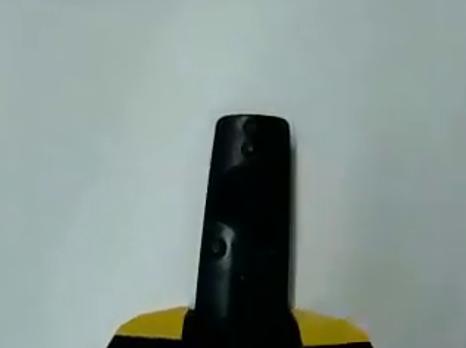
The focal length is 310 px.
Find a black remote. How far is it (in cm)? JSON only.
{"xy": [237, 320], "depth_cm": 10.1}
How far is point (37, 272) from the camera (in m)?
0.13
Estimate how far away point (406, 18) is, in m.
0.21
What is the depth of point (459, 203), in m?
0.14
